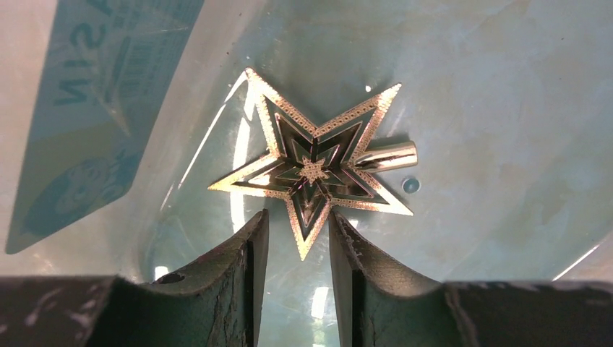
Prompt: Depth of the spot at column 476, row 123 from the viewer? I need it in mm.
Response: About 134 millimeters

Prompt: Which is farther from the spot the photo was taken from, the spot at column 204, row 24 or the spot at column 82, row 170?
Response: The spot at column 204, row 24

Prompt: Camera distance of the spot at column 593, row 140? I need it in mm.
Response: About 134 millimeters

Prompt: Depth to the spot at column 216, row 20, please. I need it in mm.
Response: About 123 millimeters

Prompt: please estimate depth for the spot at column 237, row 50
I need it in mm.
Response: About 127 millimeters

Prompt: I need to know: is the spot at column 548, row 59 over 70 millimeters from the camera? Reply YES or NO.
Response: YES

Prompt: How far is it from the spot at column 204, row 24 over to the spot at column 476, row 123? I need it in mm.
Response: About 120 millimeters

